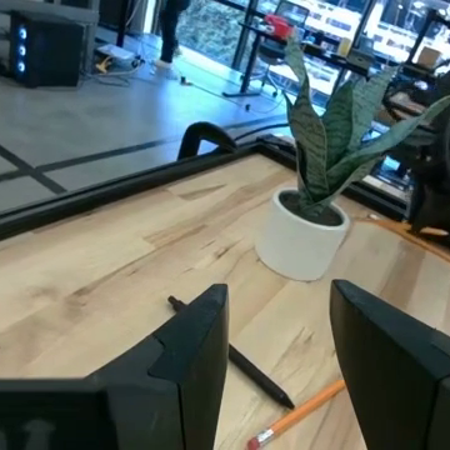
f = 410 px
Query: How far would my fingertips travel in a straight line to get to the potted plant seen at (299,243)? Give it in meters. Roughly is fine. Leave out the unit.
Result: 0.35
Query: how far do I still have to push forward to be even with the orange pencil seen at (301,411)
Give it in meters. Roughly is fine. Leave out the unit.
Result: 0.15
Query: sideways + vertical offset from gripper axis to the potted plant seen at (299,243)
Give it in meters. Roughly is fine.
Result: right: 0.05, down: 0.11
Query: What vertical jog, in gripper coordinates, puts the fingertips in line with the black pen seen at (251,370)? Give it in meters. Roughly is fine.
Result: down: 0.17
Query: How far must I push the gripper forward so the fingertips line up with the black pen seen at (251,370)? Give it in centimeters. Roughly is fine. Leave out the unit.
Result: 18
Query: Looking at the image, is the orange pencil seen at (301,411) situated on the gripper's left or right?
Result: right
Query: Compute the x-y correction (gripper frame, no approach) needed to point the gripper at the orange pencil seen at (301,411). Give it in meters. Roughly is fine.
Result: right: 0.04, down: 0.19
